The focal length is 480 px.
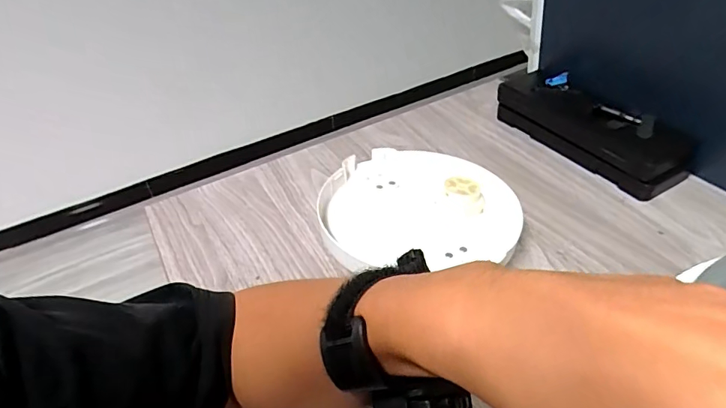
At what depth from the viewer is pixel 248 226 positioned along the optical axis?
0.56 meters

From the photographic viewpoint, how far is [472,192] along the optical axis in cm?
49.1

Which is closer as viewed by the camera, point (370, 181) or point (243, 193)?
point (370, 181)

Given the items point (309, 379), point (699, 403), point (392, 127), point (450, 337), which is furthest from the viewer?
point (392, 127)

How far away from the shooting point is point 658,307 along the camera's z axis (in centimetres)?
14.7

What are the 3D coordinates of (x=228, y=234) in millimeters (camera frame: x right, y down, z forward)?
(-156, 35, 551)

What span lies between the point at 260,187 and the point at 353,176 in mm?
134

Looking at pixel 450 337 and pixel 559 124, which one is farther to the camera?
pixel 559 124

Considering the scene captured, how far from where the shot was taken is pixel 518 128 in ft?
2.18

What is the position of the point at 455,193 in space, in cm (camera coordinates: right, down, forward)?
(9.5, -1.1, 49.0)

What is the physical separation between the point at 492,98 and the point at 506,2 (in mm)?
138

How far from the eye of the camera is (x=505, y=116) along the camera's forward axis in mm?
677

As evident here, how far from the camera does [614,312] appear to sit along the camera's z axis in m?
0.14

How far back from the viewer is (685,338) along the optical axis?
0.14 meters

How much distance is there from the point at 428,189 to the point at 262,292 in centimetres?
26.9

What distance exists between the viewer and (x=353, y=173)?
1.818ft

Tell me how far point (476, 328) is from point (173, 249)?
1.515 ft

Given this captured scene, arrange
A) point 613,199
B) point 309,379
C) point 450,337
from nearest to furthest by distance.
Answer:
point 450,337 → point 309,379 → point 613,199

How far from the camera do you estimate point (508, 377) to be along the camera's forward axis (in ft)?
0.48

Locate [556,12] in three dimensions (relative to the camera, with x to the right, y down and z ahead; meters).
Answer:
(0.256, -0.253, 0.628)

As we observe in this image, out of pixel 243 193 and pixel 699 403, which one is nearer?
pixel 699 403

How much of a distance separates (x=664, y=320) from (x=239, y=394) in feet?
0.75
